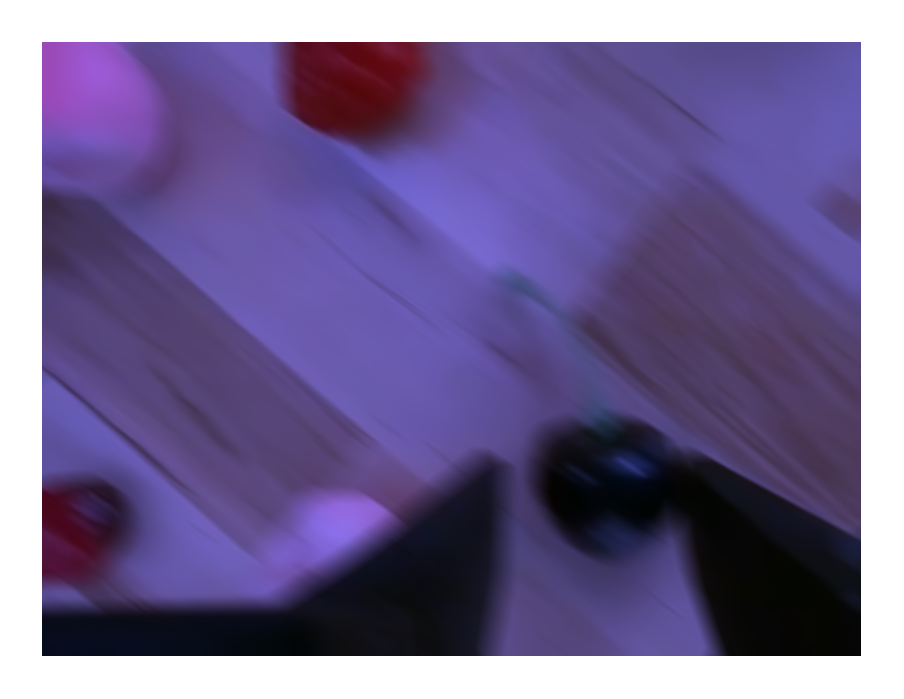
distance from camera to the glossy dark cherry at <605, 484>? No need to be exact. roughly 11 cm
